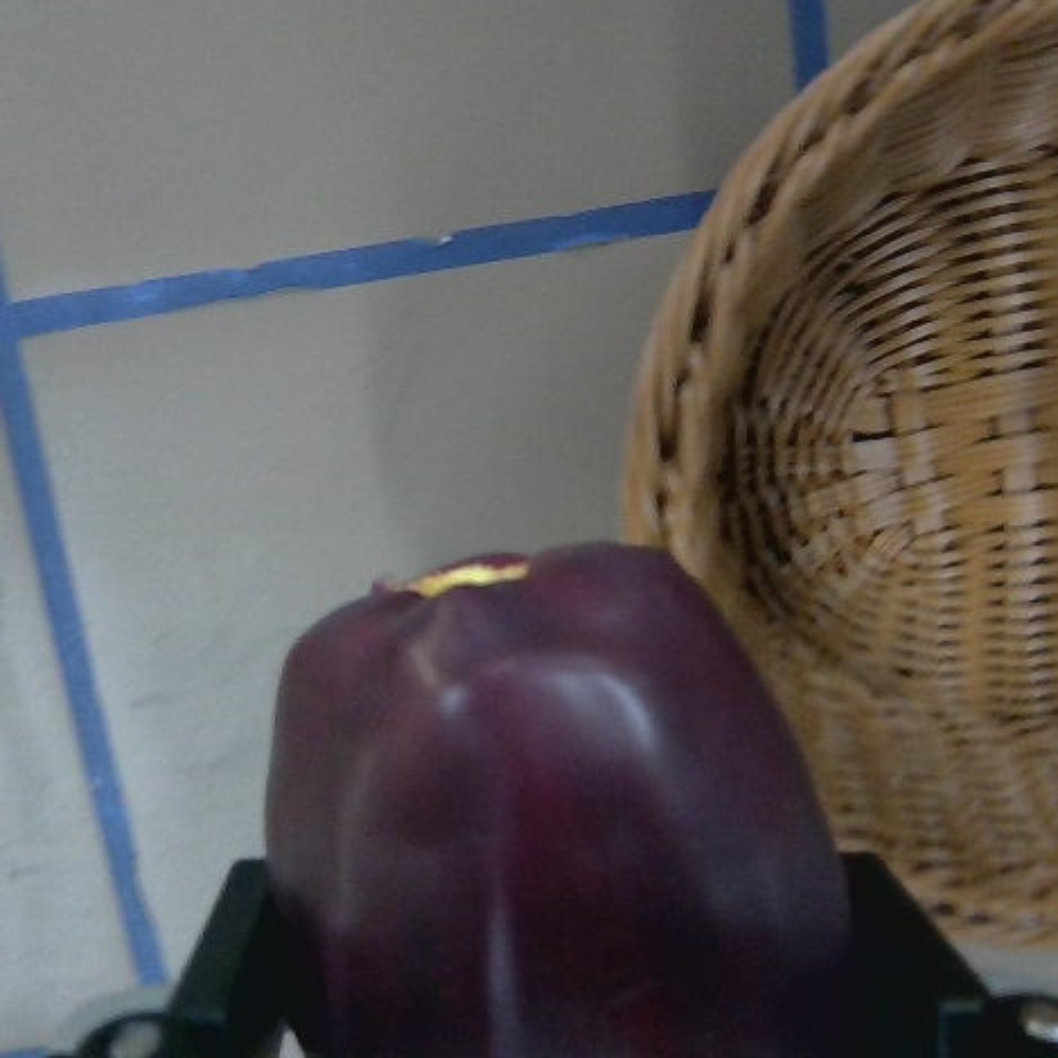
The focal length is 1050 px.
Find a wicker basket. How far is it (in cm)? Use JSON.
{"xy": [912, 425], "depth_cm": 30.3}
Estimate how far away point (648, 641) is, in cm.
11.6
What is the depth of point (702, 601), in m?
0.13
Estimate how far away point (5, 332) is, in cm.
29.6
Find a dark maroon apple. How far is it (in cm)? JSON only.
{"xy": [551, 844], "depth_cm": 10.9}
